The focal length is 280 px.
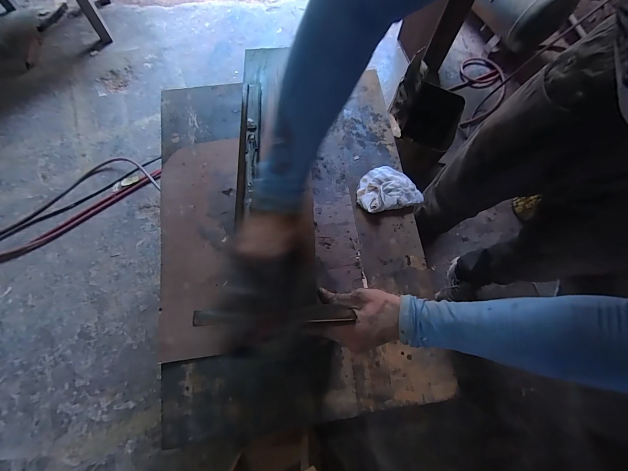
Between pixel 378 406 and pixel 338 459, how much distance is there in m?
0.488

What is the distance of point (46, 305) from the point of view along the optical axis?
42.78 inches

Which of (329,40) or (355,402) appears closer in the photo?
(329,40)

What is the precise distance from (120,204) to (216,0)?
133.4 cm

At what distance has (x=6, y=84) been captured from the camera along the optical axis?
1402 mm

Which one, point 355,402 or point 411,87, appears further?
point 411,87

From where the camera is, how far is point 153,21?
4.930 feet

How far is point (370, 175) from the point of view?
0.756 metres

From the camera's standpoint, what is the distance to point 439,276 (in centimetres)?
113.2

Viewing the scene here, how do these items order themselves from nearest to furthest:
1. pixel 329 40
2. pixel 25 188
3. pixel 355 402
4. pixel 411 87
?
pixel 329 40 < pixel 355 402 < pixel 411 87 < pixel 25 188

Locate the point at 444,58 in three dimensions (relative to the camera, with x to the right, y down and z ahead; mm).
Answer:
(632, -856, 1373)

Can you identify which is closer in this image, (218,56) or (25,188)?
(25,188)

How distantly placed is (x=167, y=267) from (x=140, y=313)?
0.530 m

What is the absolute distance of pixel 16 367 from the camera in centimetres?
103.0

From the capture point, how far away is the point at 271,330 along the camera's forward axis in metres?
0.335

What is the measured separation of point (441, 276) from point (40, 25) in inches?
93.71

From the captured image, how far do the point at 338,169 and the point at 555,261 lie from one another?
20.31 inches

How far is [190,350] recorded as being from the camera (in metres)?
0.628

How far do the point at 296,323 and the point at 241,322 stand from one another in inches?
2.52

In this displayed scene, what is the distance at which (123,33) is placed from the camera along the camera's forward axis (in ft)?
4.801

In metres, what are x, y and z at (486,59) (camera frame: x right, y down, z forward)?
(0.864, -0.880, 1.422)

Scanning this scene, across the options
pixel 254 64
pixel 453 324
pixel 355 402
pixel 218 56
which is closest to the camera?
pixel 453 324

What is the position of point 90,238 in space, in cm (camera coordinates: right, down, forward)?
(-91.1, 1.3, 116.1)
